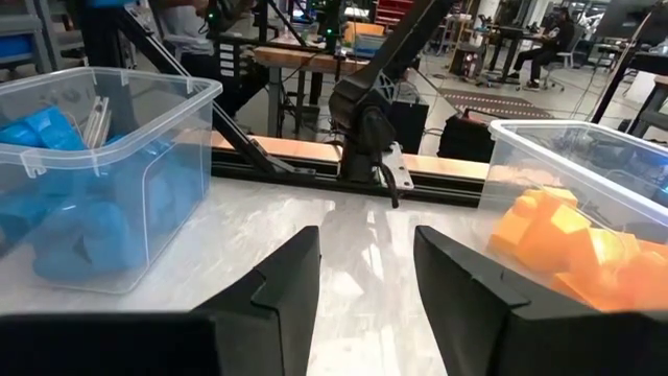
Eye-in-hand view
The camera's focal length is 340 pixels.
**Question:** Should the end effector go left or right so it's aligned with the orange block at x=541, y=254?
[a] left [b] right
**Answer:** [b] right

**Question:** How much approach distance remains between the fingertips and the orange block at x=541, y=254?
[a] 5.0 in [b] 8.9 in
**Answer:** [b] 8.9 in

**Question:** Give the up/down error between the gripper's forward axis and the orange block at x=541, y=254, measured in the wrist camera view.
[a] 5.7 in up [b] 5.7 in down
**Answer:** [b] 5.7 in down

